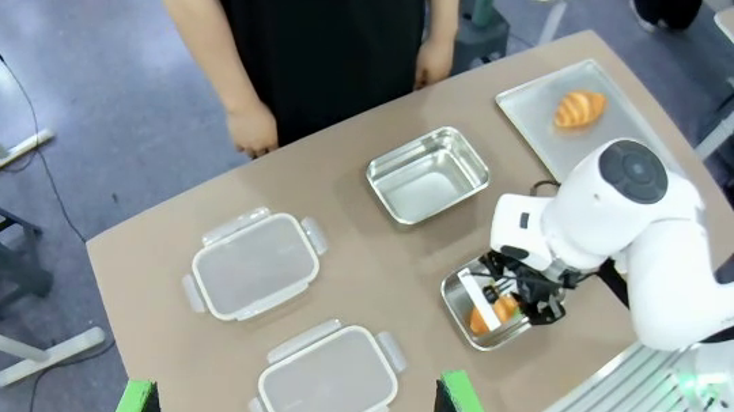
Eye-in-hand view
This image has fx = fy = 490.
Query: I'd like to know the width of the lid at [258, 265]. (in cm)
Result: ~19.1 cm
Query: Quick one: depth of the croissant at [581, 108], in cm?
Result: ~80.7 cm
